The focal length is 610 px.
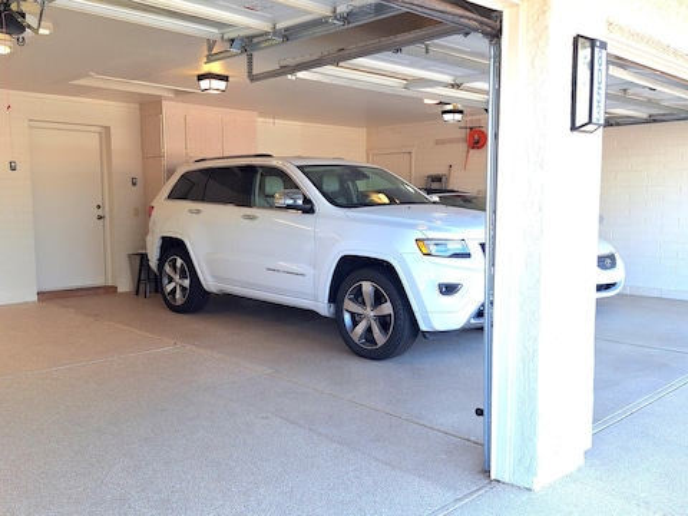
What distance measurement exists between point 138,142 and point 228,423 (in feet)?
20.5

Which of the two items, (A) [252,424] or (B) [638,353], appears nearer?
(A) [252,424]

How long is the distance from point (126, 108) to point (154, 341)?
4.39 meters

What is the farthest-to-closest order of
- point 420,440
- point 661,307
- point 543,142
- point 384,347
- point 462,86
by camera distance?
1. point 661,307
2. point 462,86
3. point 384,347
4. point 420,440
5. point 543,142

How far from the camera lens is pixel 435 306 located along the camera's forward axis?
4807 millimetres

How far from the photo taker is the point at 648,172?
8550 mm

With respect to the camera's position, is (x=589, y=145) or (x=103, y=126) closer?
(x=589, y=145)

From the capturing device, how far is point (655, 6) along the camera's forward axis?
3481 mm

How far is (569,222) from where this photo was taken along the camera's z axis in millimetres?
2978

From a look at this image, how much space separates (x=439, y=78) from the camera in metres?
6.04

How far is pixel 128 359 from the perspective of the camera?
17.2ft

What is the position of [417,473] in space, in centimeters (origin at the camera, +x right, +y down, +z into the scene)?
(38, 111, 316)

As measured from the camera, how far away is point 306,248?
5623 millimetres

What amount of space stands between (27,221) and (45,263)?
0.72 meters

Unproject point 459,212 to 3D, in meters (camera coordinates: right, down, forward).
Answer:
(1.04, -0.41, 5.58)

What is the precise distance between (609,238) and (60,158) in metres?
7.92

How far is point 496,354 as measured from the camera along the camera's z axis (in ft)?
10.1

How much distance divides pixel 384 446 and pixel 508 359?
37.2 inches

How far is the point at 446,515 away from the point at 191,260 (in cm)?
481

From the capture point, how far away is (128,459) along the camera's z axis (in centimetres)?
329

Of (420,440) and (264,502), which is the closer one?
(264,502)

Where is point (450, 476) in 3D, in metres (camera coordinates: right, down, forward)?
(0.54, 1.11, 3.13)

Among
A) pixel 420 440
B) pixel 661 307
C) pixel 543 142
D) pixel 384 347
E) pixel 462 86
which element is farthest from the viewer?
pixel 661 307
